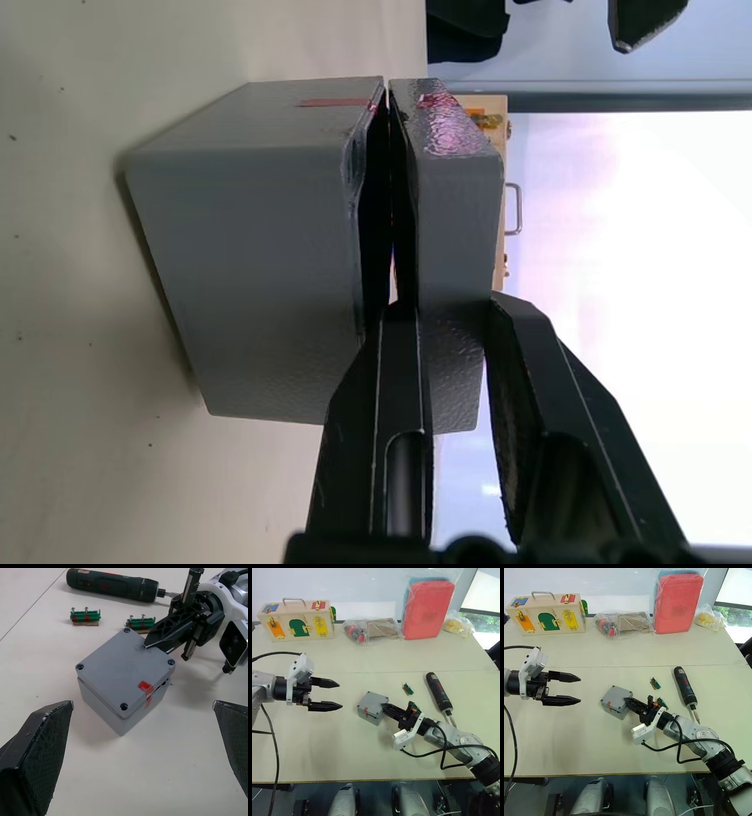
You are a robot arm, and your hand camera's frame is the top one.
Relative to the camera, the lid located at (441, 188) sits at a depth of 7.9 cm.
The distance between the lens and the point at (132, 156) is 8.3 cm.
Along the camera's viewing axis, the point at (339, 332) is 9.5 cm out.
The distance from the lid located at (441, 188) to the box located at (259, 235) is 3.4 cm.
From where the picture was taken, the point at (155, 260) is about 9.1 cm away.
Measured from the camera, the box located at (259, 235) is 8.5 cm away.
